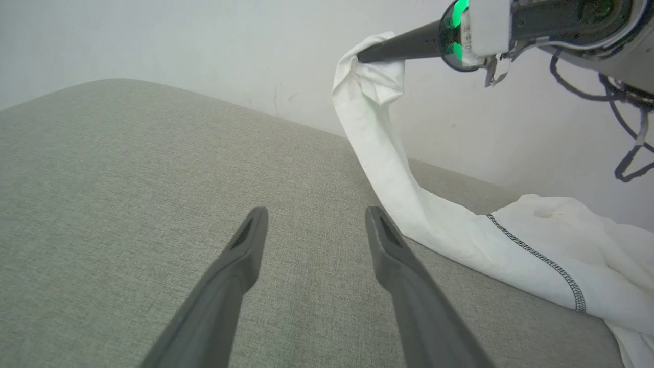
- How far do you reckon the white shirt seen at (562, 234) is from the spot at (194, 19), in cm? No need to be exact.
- approx. 69 centimeters
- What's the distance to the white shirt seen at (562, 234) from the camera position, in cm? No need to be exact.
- approx. 27 centimeters
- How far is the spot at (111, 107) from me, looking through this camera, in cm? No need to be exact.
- approx. 32 centimeters
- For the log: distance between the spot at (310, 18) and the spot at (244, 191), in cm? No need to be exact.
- approx. 39 centimeters
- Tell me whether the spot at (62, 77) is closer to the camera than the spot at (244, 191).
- no
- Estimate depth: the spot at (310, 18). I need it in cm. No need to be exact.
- approx. 46 centimeters
